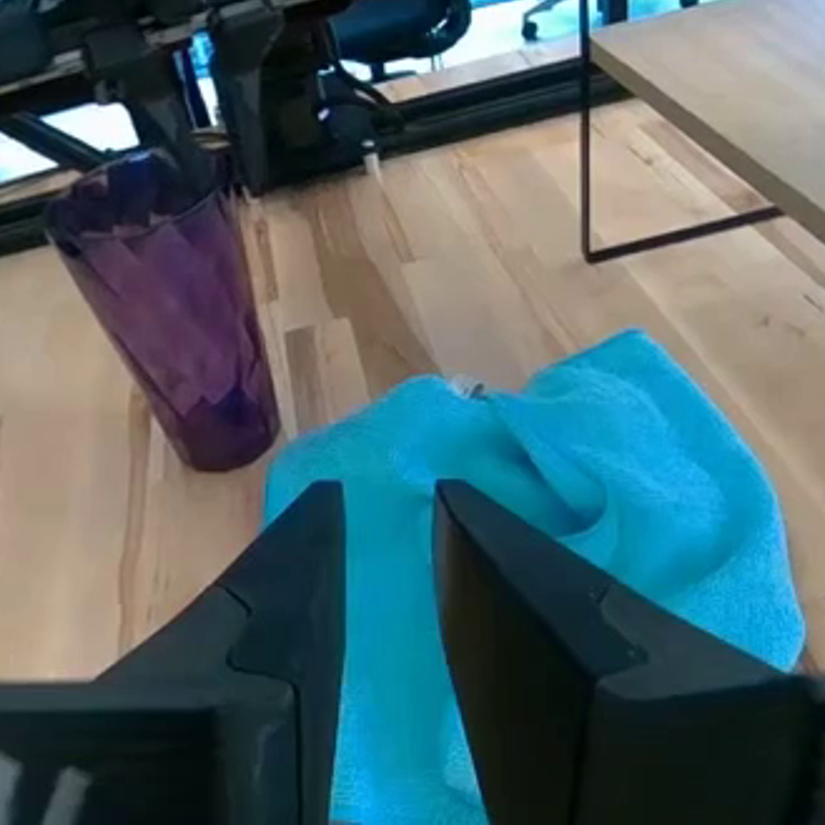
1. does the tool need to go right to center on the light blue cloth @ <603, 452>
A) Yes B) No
A
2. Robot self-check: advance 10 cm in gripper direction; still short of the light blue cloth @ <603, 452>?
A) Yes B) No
A
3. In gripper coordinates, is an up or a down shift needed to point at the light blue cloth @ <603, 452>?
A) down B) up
A
